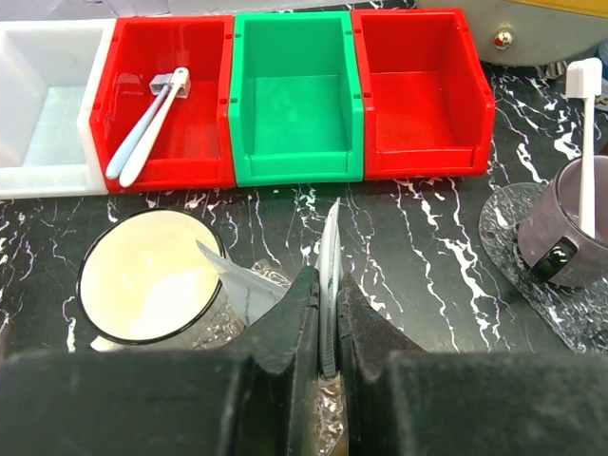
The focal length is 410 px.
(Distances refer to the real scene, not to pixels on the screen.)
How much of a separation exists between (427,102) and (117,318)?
388 millimetres

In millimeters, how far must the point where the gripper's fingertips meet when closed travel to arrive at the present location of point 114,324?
152

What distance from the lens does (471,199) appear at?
1.326 ft

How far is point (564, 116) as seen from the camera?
1.476 ft

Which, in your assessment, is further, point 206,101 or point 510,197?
point 206,101

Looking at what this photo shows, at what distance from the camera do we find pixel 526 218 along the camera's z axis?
355 millimetres

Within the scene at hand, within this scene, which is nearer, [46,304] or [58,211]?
[46,304]

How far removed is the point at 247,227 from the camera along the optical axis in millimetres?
403

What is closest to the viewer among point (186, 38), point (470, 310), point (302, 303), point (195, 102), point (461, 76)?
point (302, 303)

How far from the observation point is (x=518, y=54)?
448 millimetres

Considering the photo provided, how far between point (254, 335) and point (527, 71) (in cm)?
53.8

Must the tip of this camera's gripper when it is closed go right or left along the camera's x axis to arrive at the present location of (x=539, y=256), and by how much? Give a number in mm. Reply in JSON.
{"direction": "right", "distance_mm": 193}

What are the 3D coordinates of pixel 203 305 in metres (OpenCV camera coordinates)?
(-0.058, 0.045, 0.243)

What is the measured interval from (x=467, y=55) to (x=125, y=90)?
13.51 inches

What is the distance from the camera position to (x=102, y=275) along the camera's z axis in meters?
0.258

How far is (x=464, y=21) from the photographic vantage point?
41.5cm

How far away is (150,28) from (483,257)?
1.334ft

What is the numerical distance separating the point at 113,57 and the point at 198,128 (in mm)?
101

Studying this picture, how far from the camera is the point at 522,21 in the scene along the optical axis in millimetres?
414

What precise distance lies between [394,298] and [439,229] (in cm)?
8.5

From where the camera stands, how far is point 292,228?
15.74 inches

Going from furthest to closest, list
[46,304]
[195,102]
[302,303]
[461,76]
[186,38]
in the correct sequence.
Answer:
[195,102] > [186,38] > [461,76] > [46,304] > [302,303]

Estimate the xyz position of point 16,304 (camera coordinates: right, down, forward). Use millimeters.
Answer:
(-253, 68, 378)

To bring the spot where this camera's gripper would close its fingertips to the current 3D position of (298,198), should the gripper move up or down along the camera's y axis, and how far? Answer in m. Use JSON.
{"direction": "up", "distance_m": 0.049}

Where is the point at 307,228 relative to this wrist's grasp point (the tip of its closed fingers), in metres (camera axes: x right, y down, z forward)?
(-0.005, -0.019, 0.250)

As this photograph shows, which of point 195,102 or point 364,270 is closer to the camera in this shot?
point 364,270

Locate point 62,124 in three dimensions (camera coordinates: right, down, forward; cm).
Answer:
(-26.6, -11.4, 47.3)
